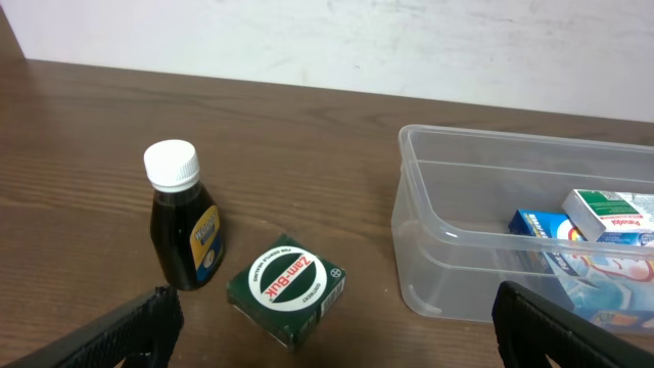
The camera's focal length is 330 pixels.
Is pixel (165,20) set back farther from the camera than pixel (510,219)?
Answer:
yep
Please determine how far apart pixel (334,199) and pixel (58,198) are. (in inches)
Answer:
10.6 inches
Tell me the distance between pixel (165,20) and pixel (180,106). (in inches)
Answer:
6.3 inches
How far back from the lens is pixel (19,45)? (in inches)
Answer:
22.3 inches
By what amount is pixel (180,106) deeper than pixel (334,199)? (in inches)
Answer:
5.4 inches
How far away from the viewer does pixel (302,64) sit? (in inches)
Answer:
22.1 inches
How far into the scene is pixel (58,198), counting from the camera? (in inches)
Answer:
12.5 inches
